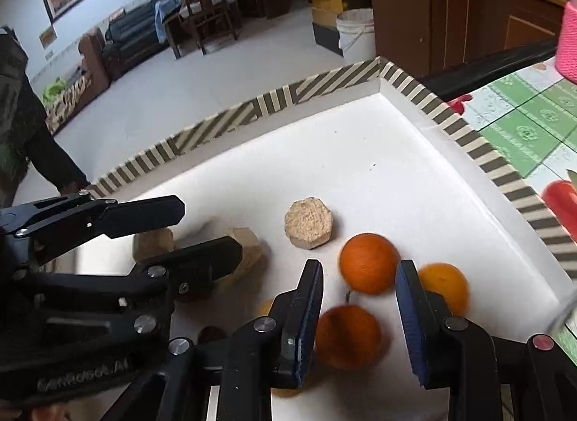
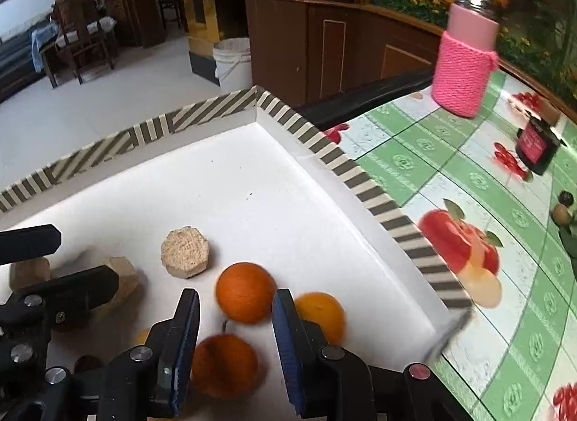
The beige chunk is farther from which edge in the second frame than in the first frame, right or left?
right
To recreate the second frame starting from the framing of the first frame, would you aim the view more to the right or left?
right
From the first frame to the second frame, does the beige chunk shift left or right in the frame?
left
